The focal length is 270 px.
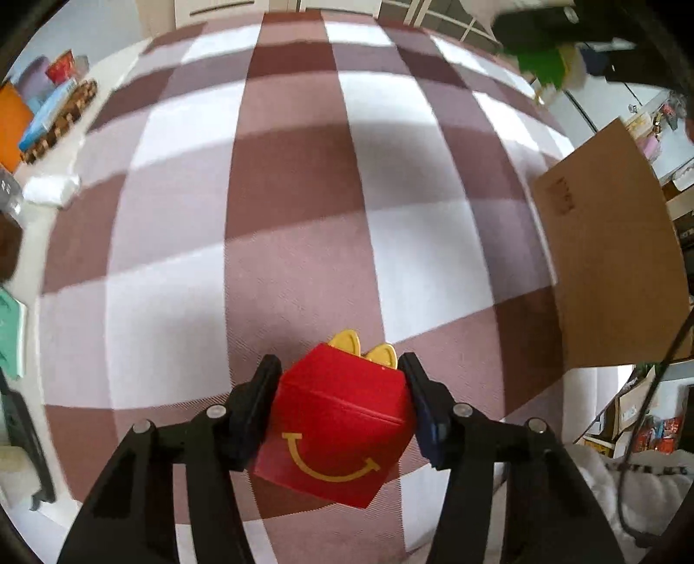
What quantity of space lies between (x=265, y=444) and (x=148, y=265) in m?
0.139

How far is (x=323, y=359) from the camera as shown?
10.3cm

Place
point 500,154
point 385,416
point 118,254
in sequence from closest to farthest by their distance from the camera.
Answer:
point 385,416 < point 118,254 < point 500,154

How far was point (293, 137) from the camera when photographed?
0.188 m

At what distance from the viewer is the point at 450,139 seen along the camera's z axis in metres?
0.230

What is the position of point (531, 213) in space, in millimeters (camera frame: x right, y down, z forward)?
(212, -83, 239)

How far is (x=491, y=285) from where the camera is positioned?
0.658ft

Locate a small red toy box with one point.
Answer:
(334, 434)

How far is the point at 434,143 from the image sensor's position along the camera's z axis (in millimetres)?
223

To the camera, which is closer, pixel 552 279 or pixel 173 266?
pixel 173 266

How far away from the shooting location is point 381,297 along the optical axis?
0.576 ft

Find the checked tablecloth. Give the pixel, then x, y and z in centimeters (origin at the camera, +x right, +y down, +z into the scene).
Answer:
(295,182), at (-3.4, -7.5, 18.0)

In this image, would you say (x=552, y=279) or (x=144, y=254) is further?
(x=552, y=279)

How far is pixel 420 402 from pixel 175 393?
14.2 centimetres

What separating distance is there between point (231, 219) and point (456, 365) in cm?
18.9

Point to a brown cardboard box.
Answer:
[607, 260]

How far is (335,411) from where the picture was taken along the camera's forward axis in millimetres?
83

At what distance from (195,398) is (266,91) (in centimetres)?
26.0

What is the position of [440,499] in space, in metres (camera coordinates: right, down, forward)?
(0.076, 0.167, 0.151)

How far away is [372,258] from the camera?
180 mm
